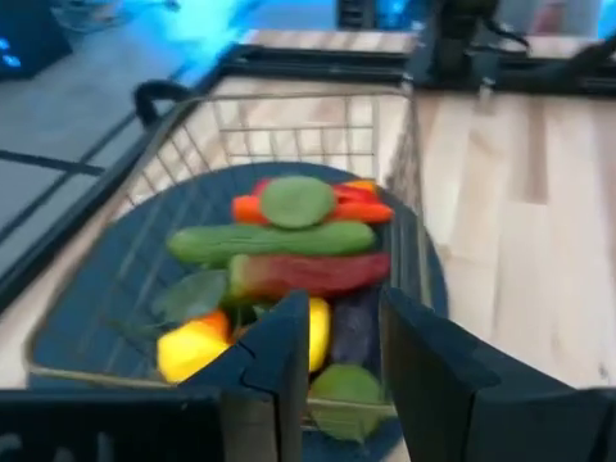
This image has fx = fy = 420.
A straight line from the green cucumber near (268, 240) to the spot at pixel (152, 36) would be 3.538 meters long.
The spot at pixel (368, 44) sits 0.730 meters from the camera.
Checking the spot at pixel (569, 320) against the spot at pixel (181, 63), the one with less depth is the spot at pixel (569, 320).
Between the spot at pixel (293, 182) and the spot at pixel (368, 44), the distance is 0.498 meters.
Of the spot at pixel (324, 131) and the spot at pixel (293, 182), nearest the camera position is the spot at pixel (293, 182).
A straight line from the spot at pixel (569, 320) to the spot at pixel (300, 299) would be 0.326 meters long.
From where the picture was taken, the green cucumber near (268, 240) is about 0.335 meters away.
